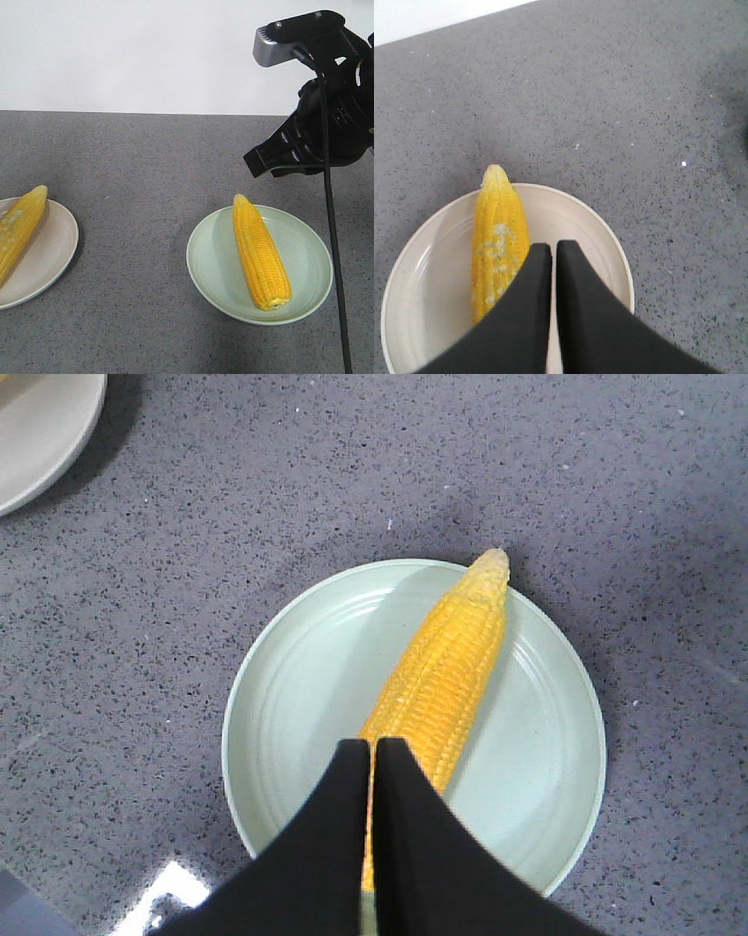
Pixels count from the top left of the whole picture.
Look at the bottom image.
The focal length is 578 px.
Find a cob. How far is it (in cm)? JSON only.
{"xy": [450, 662], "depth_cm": 28.0}
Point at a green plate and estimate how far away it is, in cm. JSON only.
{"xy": [292, 712], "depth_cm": 31.8}
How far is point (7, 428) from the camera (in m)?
0.365
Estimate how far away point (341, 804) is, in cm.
8.9
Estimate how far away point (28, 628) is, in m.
0.340
